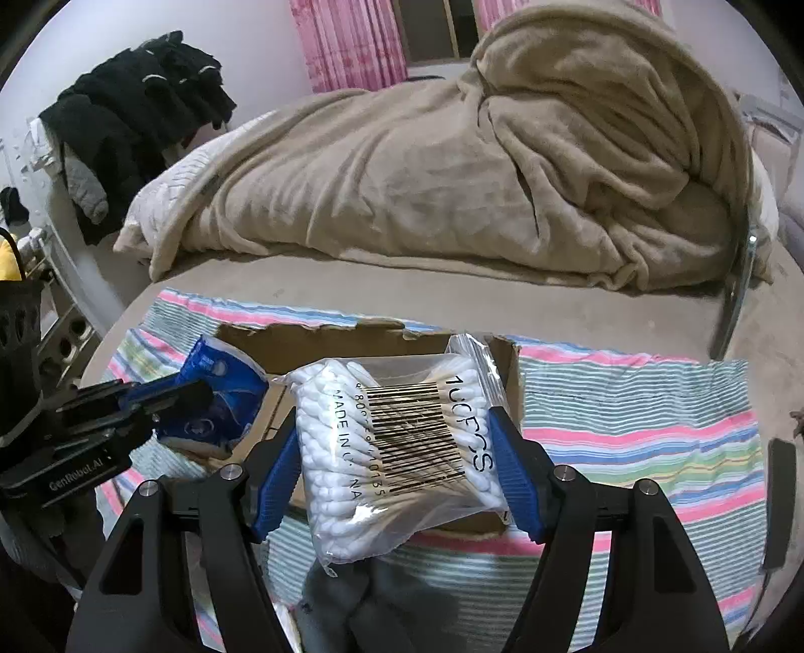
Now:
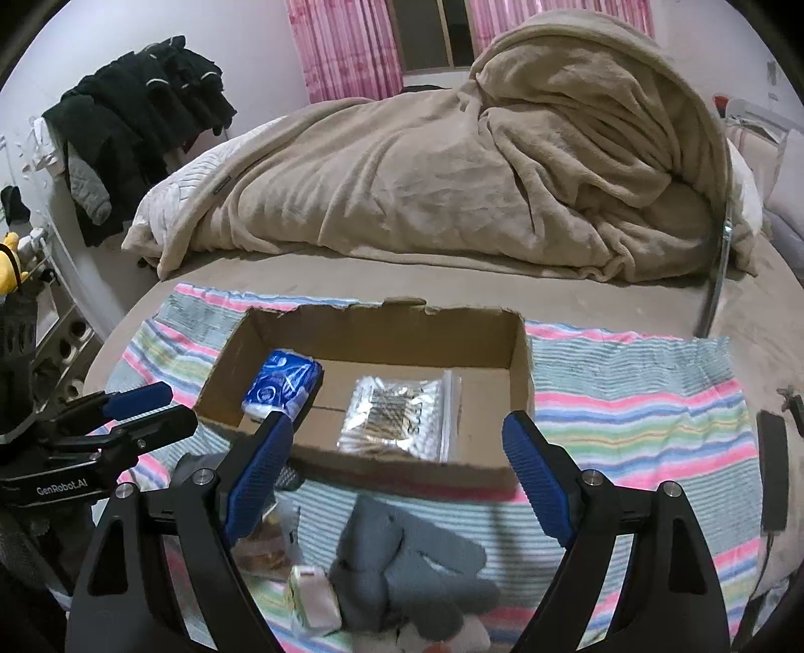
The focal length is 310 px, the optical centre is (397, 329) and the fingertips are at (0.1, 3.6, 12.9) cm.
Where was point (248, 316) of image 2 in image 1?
[220, 333]
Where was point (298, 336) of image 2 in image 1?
[272, 355]
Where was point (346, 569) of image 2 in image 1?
[310, 613]
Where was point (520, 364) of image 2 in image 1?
[512, 395]
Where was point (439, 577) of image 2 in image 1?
[406, 632]
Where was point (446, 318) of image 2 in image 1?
[427, 344]
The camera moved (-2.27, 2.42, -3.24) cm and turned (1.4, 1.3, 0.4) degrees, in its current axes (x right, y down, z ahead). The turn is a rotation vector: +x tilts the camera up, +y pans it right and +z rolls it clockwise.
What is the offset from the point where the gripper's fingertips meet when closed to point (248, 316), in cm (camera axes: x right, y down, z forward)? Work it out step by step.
Match in image 1: (220, 333)
Lens distortion: too large to triangulate
Depth ≈ 28.2 cm
Right of the camera ≈ -14.7 cm
Down from the camera ≈ -1.3 cm
From the fingertips = (right, down, depth) − fingertips = (-14.7, -1.3, 28.2) − (0.1, 3.6, 12.9) = (-14.8, -4.9, 15.3) cm
Between the fingers? no
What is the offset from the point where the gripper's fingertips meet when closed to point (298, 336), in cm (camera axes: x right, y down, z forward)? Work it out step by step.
Match in image 1: (272, 355)
Lens distortion: too large to triangulate
Depth ≈ 29.3 cm
Right of the camera ≈ -9.7 cm
Down from the camera ≈ 0.7 cm
From the fingertips = (right, down, depth) − fingertips = (-9.7, 0.7, 29.3) − (0.1, 3.6, 12.9) = (-9.8, -2.9, 16.4) cm
Between the fingers? no
